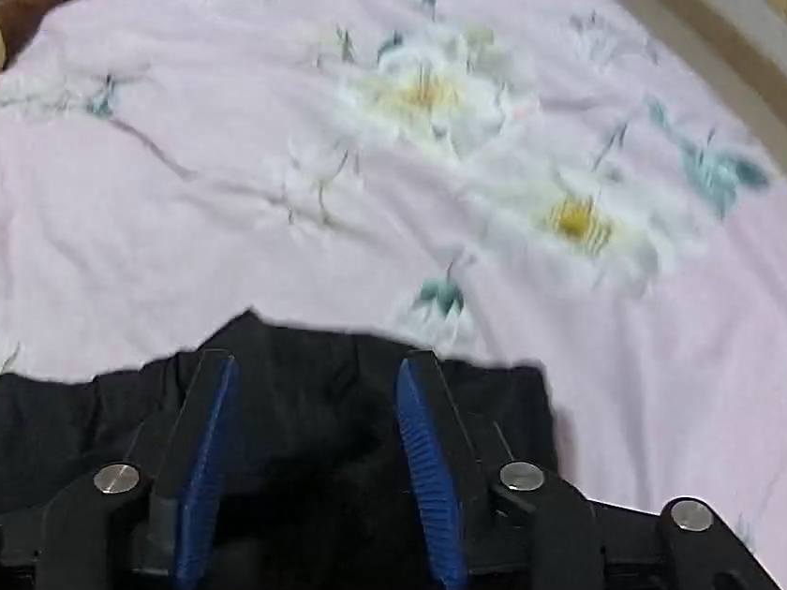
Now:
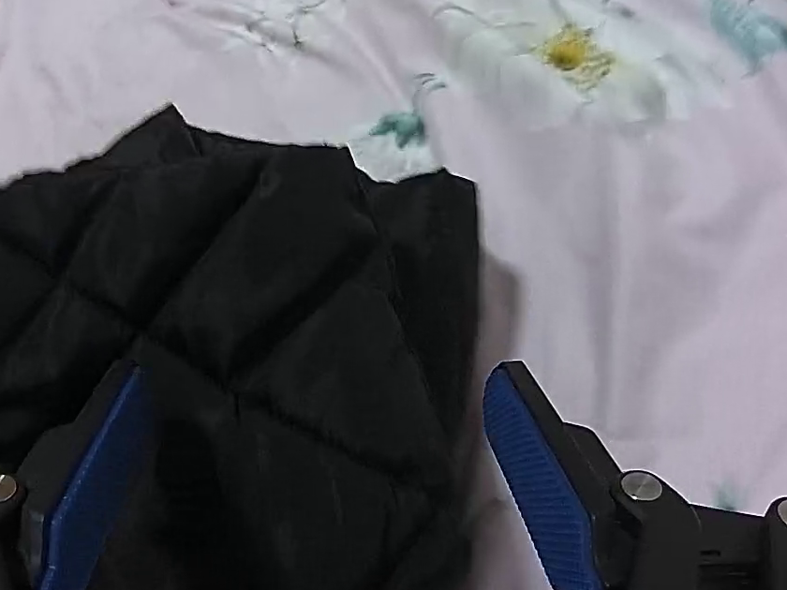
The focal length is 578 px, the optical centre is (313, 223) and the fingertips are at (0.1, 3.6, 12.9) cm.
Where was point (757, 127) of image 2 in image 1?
[729, 268]
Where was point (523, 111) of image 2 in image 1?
[549, 281]
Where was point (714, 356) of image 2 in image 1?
[715, 445]
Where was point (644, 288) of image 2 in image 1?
[662, 409]
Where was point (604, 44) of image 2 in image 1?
[604, 212]
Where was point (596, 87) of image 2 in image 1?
[602, 251]
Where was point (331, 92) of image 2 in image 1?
[371, 269]
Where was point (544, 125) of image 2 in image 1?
[569, 293]
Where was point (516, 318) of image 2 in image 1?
[572, 447]
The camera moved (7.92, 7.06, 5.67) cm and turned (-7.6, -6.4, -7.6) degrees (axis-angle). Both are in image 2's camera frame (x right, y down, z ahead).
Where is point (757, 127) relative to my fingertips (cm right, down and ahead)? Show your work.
Match in image 1: (729, 268)
Lens distortion: too large to triangulate
Depth by eye: about 20.6 cm
Right of the camera: about 20.6 cm
Down from the camera: about -4.4 cm
From the fingertips = (right, down, depth) - fingertips = (20.6, -4.4, 20.6) - (0.1, 3.6, 12.9) = (20.5, -8.0, 7.7) cm
Between the fingers? no
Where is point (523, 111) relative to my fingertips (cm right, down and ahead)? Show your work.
Match in image 1: (549, 281)
Lens distortion: too large to triangulate
Depth by eye: about 27.1 cm
Right of the camera: about 10.5 cm
Down from the camera: about -5.6 cm
From the fingertips = (right, down, depth) - fingertips = (10.5, -5.6, 27.1) - (0.1, 3.6, 12.9) = (10.4, -9.2, 14.2) cm
Between the fingers? no
